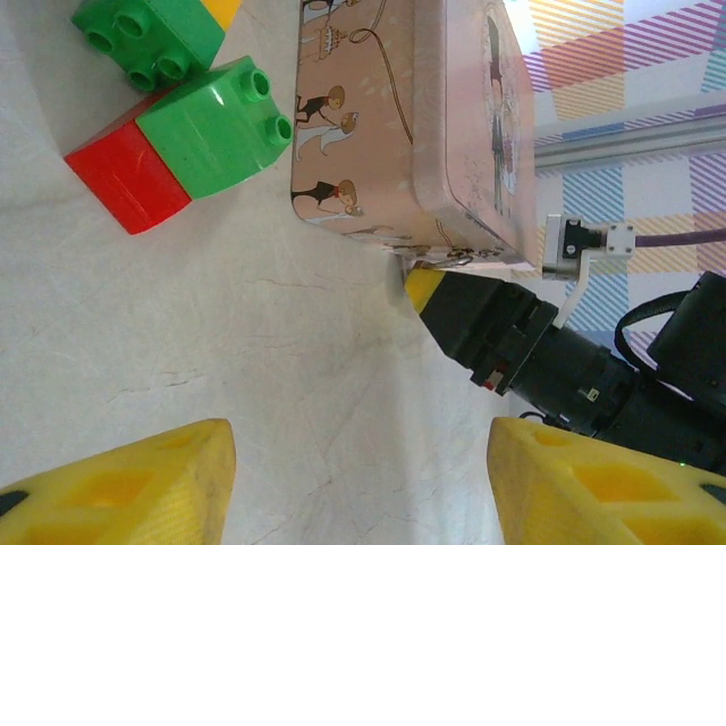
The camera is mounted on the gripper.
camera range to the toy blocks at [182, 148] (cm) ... 14.3
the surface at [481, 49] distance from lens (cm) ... 25.3
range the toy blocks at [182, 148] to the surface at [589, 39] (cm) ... 54.9
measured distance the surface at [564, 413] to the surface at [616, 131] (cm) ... 60.4
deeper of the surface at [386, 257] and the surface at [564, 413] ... surface at [386, 257]
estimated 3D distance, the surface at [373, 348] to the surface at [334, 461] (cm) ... 7.9
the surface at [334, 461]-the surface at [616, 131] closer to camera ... surface at [334, 461]
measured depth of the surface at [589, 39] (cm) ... 51.5
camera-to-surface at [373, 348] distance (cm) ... 30.6
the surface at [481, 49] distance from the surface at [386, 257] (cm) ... 14.8
